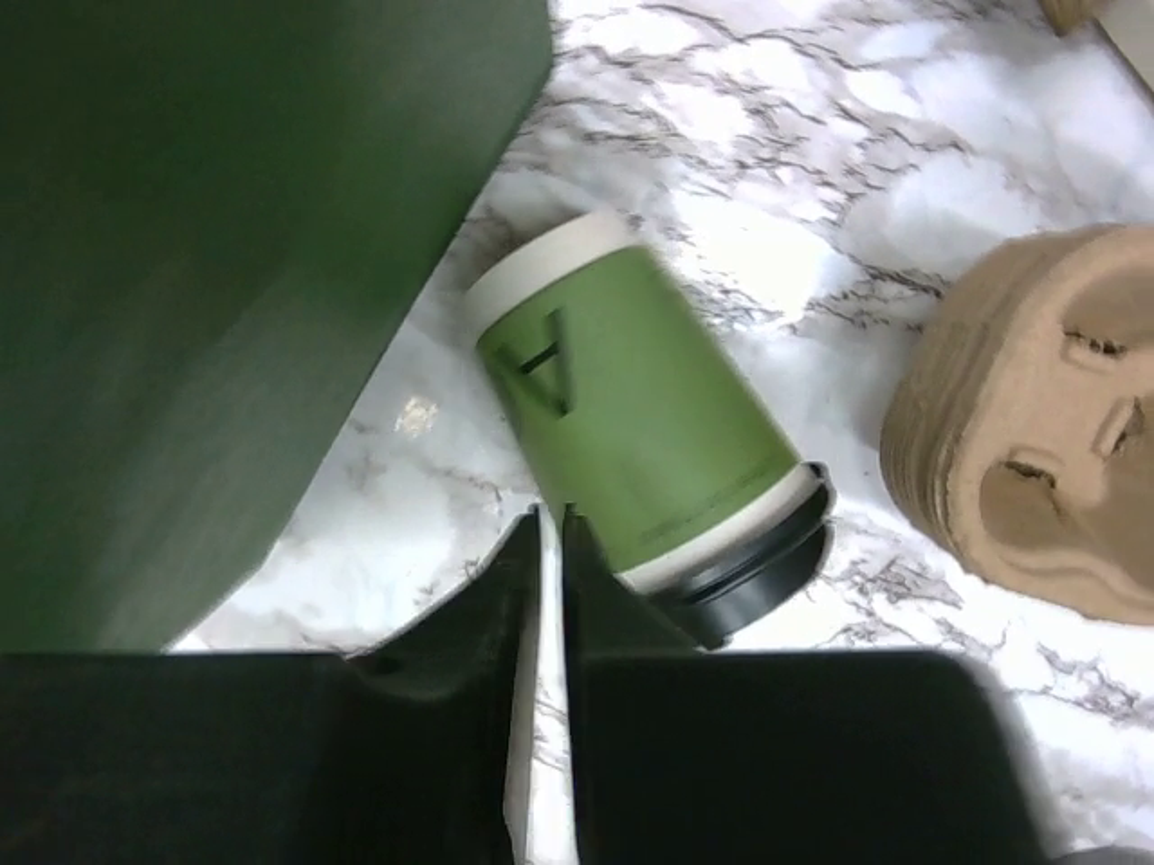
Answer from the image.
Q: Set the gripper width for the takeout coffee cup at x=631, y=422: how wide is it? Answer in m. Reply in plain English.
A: Approximately 0.072 m.
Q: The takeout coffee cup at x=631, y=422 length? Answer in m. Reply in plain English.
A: Around 0.128 m long.
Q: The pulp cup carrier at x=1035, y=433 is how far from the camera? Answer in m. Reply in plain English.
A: Estimated at 0.232 m.
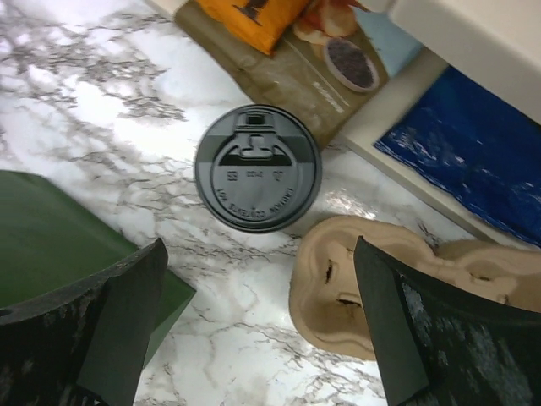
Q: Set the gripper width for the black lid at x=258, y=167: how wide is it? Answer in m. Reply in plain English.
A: Approximately 0.086 m.
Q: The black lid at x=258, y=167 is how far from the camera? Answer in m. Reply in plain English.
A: Estimated at 0.223 m.
